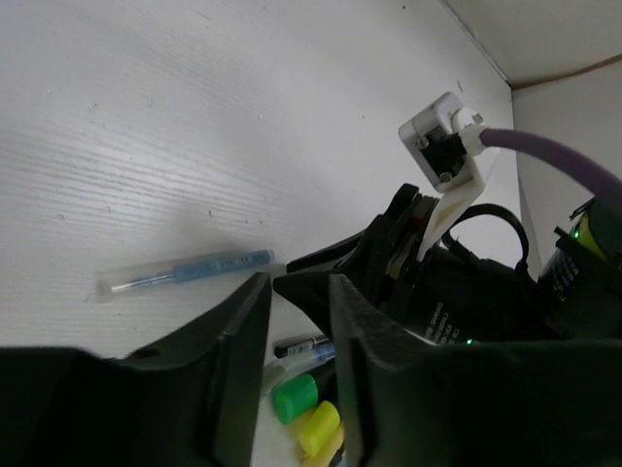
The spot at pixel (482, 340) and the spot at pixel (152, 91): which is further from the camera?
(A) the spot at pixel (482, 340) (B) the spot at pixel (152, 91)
(B)
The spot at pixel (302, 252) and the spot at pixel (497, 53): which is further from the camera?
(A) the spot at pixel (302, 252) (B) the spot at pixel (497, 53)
(B)
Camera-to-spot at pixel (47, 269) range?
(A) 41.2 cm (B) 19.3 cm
(B)
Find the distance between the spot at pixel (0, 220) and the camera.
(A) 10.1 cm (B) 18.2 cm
(B)
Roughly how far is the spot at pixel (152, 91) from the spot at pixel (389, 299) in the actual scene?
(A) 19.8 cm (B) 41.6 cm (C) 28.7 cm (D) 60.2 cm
(A)
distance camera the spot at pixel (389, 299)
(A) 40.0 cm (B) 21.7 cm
(B)
